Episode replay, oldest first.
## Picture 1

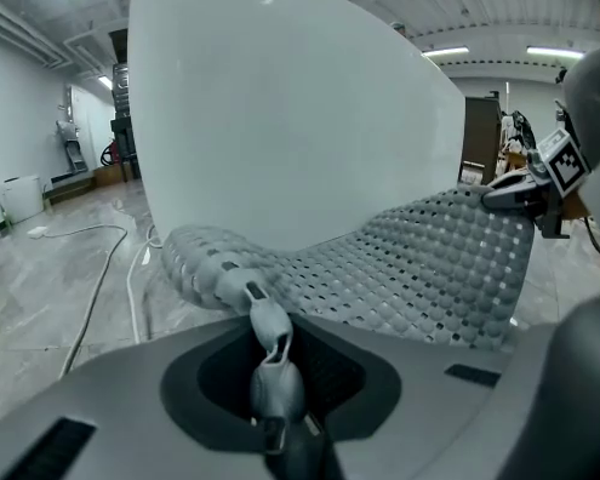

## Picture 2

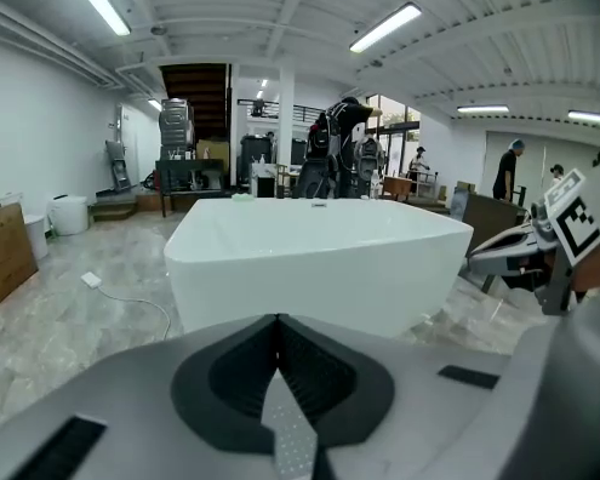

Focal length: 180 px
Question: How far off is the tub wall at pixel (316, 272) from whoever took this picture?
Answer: 486 mm

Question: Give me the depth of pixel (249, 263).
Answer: 400 mm

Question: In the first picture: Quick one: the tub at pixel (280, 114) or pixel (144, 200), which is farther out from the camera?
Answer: pixel (144, 200)

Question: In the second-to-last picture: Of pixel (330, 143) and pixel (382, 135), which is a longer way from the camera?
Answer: pixel (382, 135)

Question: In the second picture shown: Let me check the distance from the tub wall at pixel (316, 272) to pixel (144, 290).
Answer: 1134 mm

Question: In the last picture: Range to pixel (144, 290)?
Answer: 908 mm

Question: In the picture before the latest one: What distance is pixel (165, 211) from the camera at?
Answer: 239 mm

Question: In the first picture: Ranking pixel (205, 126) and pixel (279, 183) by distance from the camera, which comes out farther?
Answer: pixel (279, 183)

